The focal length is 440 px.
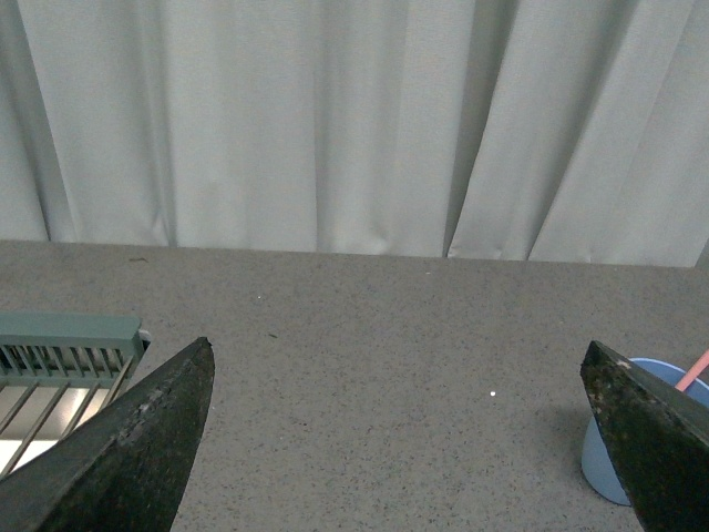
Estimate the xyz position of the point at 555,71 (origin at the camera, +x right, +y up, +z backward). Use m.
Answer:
(0.243, 0.243, -0.529)

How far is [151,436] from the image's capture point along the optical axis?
7.4cm

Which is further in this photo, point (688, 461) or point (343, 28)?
point (343, 28)

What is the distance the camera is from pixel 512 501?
1.182 ft

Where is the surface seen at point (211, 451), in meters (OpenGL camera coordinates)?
(-0.124, -0.155, -0.381)

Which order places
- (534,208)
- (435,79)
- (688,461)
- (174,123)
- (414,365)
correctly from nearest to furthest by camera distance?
(688,461), (414,365), (435,79), (174,123), (534,208)

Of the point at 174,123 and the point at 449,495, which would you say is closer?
the point at 449,495

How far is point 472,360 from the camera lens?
493mm

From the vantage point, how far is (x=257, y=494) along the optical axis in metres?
0.352

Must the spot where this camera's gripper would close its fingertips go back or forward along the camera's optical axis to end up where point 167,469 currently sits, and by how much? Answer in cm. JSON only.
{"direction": "back", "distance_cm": 2.1}

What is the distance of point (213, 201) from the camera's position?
62.2cm

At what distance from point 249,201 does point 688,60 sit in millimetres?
575

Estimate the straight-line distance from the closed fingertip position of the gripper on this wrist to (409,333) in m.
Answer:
0.430

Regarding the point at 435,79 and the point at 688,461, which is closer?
the point at 688,461

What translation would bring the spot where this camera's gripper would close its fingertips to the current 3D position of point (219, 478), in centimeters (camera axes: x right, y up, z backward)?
(-11.9, -14.7, -26.0)

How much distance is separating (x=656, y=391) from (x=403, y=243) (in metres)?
0.577

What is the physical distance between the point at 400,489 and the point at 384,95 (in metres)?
0.433

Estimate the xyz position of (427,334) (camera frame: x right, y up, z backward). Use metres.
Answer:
(0.086, -0.073, -0.525)

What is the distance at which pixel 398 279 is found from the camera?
61.4 centimetres

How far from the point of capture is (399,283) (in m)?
0.607

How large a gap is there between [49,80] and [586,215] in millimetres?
720

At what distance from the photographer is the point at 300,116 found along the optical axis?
0.550 meters

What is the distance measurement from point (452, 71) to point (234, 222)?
0.354 metres

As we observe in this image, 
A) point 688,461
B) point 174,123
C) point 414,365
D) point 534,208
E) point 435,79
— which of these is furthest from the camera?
point 534,208

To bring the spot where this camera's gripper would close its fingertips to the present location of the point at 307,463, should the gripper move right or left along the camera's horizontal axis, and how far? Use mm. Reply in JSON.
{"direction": "left", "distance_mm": 49}

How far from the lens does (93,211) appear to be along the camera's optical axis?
0.634 meters

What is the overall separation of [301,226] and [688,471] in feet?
1.933
